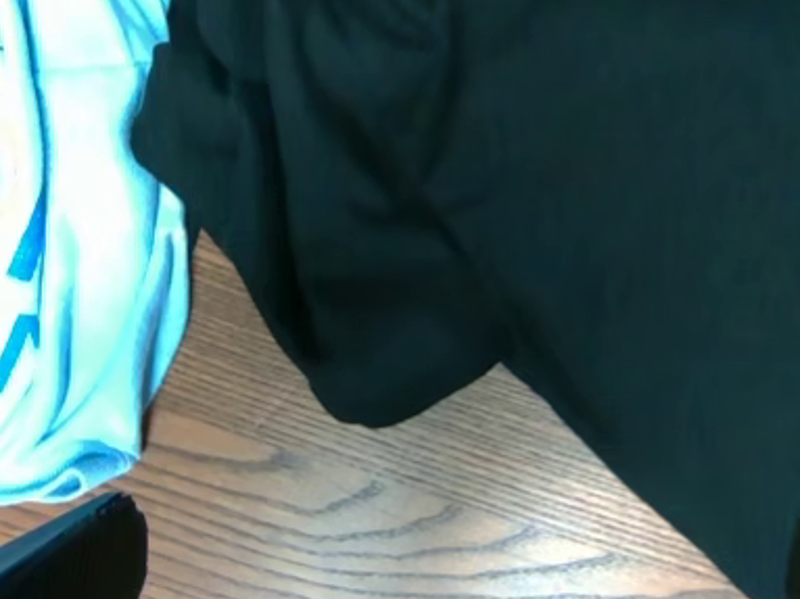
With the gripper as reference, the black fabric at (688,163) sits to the right.
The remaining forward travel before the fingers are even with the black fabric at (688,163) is 15.8 centimeters.
